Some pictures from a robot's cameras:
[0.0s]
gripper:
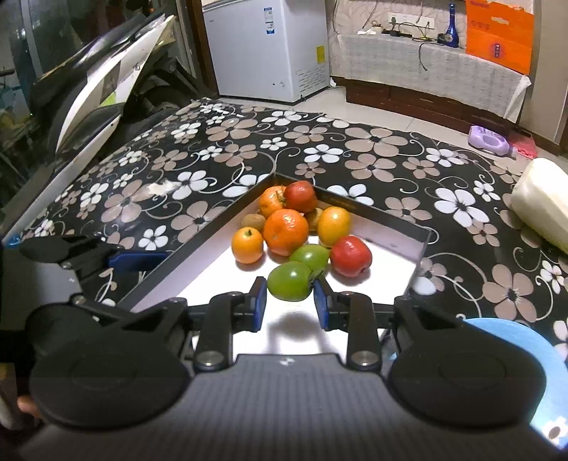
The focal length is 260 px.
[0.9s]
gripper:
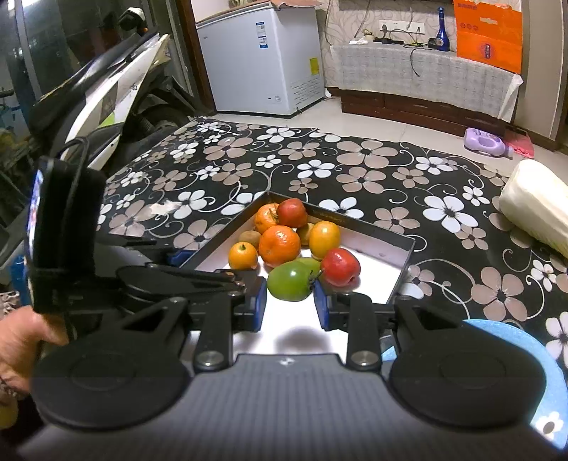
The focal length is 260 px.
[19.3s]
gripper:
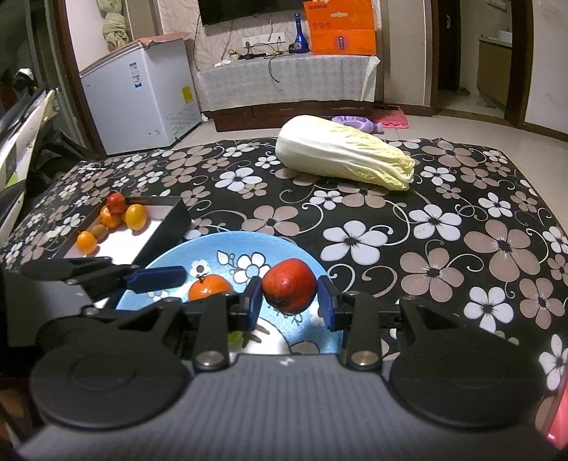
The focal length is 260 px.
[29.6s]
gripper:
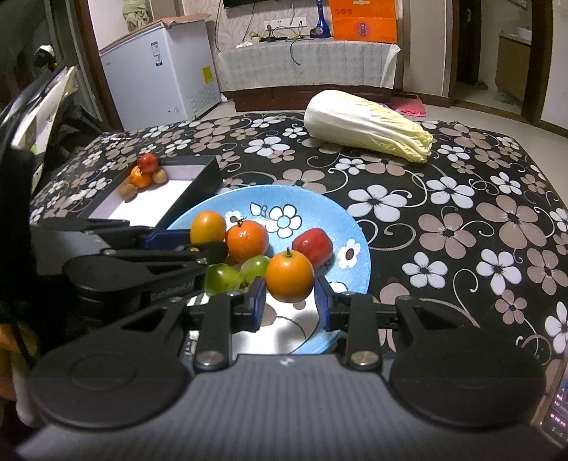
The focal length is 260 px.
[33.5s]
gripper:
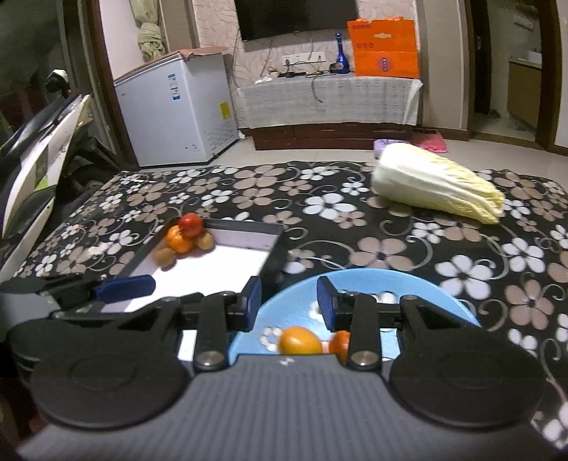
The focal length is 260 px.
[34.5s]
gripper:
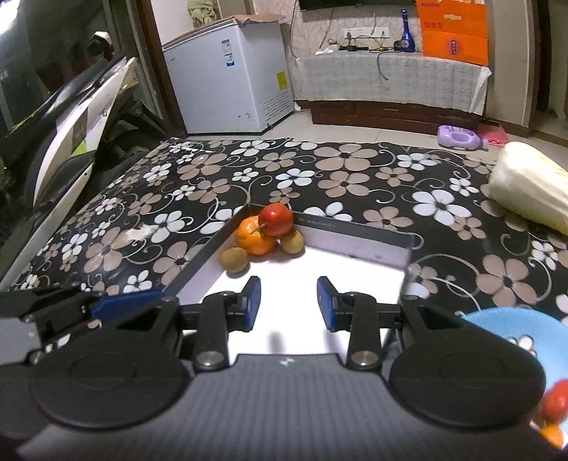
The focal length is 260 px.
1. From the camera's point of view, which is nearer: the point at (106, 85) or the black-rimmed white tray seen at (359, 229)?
The black-rimmed white tray seen at (359, 229).
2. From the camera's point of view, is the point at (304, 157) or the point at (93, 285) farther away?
The point at (304, 157).
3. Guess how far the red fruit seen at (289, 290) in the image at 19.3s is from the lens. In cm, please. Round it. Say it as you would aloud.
Thirteen centimetres.
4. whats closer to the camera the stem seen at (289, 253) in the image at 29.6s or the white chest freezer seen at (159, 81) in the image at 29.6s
The stem.
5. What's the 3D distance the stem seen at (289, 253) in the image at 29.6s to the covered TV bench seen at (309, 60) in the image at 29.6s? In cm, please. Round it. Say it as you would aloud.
One hundred seventy-one centimetres.
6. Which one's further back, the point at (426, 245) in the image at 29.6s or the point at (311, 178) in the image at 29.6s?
The point at (311, 178) in the image at 29.6s.
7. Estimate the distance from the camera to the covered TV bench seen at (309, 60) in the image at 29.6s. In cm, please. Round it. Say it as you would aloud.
One hundred forty-nine centimetres.
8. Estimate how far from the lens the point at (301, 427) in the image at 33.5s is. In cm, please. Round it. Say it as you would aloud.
Four centimetres.
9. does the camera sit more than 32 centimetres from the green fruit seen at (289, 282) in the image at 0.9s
No.
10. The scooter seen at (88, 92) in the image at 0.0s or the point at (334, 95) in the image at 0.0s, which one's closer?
The scooter seen at (88, 92) in the image at 0.0s.
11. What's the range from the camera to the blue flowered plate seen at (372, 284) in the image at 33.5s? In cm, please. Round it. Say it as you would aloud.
Twenty-three centimetres.
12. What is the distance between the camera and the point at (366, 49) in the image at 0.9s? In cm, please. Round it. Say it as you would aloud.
One hundred thirty-five centimetres.
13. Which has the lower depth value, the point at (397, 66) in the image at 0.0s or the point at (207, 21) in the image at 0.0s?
The point at (397, 66) in the image at 0.0s.
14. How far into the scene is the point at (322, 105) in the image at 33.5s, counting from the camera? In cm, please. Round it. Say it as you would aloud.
One hundred sixty-one centimetres.
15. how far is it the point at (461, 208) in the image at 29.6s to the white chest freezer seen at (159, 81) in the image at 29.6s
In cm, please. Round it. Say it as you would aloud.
Two hundred five centimetres.
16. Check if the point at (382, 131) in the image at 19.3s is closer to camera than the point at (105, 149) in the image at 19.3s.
Yes.
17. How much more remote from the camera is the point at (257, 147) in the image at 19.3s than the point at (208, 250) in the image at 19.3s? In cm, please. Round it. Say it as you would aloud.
Twenty-four centimetres.
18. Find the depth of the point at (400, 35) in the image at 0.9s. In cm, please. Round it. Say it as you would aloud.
One hundred forty-five centimetres.
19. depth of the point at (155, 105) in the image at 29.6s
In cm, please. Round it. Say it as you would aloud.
One hundred seventy-seven centimetres.
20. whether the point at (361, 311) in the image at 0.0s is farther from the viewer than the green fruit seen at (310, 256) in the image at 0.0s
No.
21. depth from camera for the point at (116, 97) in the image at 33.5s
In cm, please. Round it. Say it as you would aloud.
One hundred seventy-four centimetres.
